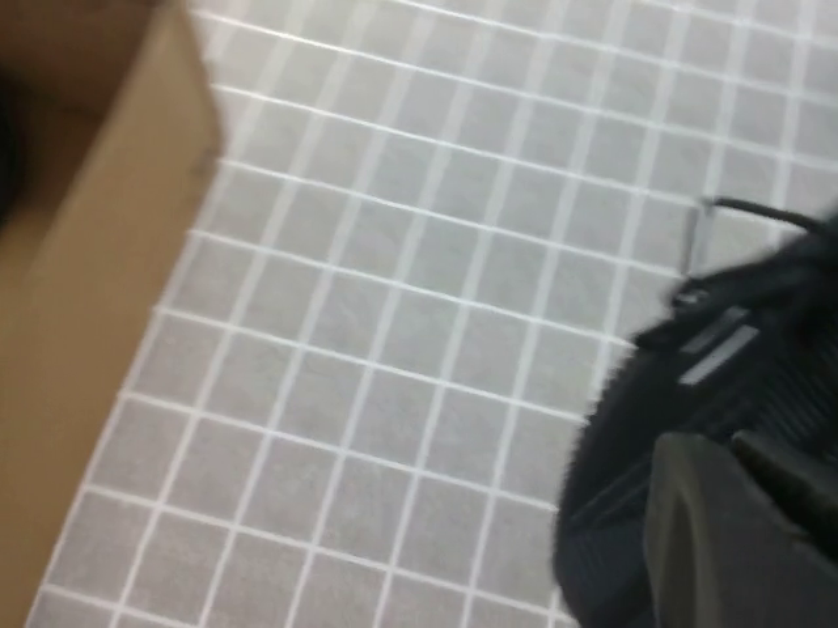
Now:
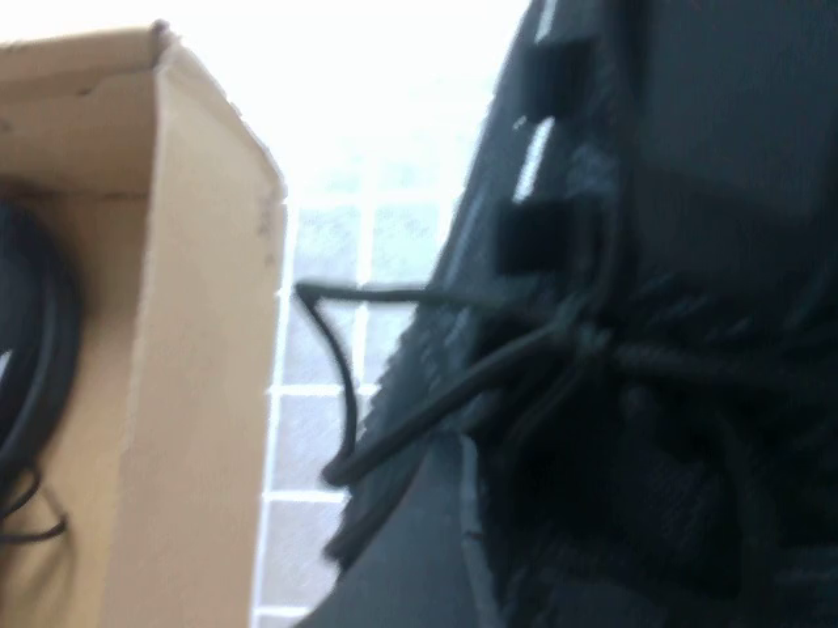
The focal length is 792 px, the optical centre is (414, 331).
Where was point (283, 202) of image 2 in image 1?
[219, 159]
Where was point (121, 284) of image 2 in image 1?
[53, 183]
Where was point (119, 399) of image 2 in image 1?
[19, 277]
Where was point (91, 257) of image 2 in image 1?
[34, 153]
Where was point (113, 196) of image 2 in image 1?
[72, 110]
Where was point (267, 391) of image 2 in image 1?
[153, 308]
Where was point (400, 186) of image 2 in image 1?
[320, 180]
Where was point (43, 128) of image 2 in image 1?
[37, 29]
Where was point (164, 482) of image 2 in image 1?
[47, 326]
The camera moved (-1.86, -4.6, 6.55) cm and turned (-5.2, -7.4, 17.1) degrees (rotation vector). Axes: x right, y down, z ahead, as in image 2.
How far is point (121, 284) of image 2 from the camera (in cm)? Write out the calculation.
Same point in image 1: (53, 183)
Lens distortion: small
Corrected for the turn = (53, 183) rotated by (5.2, 7.4, -17.1) degrees = (128, 213)
Parallax in y = 213 - 284 = -71 px
Pixels from centre = 213 - 331 = -118 px
Depth = (focal length * move down - pixels from centre * move ahead) / parallax = (792 * (-4.6) - (-118) * 6.55) / (-71) = (-3643.2 - (-772.9)) / (-71) = -2870.3 / (-71) = 40.4 cm
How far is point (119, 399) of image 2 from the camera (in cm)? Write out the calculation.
Same point in image 1: (19, 277)
Lens distortion: small
Corrected for the turn = (19, 277) rotated by (5.2, 7.4, -17.1) degrees = (128, 309)
Parallax in y = 309 - 399 = -90 px
Pixels from centre = 309 - 331 = -22 px
Depth = (focal length * move down - pixels from centre * move ahead) / parallax = (792 * (-4.6) - (-22) * 6.55) / (-90) = (-3643.2 - (-144.1)) / (-90) = -3499.1 / (-90) = 38.9 cm
